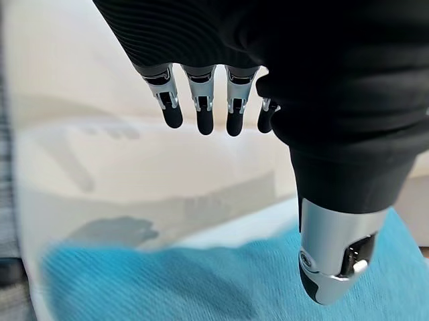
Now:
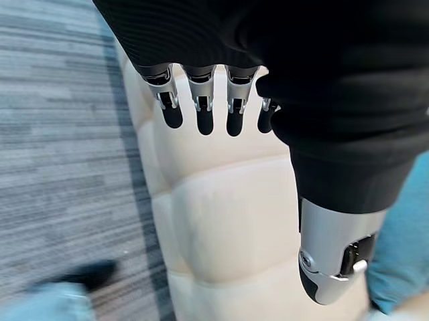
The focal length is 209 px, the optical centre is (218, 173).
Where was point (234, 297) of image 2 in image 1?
[45, 140]
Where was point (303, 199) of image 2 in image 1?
on the gripper
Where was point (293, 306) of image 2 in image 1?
[134, 164]
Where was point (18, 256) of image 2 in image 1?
out of view
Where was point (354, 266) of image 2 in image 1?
on the gripper
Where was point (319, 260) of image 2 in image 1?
on the gripper
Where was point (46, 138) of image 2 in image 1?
out of view
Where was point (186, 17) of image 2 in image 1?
on the gripper
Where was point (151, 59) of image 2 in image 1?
on the gripper
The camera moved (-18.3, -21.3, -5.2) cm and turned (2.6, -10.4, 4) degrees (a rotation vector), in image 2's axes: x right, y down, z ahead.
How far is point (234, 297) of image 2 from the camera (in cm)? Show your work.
In image 1: (45, 140)
Lens distortion: small
With the camera's turn undone = (45, 140) rotated by (-2.6, 10.4, -4) degrees = (100, 162)
Shift in y = 162 - 297 = -135 px
Pixels from centre = 162 - 173 = -11 px
Depth = (focal length · move down - pixels from centre · move ahead) / shift = (209 · (-21.3) - (-11) · (-5.2)) / (-135) = (-4451.7 - 57.2) / (-135) = -4508.9 / (-135) = 33.4 cm
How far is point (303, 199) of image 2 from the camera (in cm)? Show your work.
In image 1: it moves with the camera, so can't triangulate
Estimated depth ≈ 7.2 cm
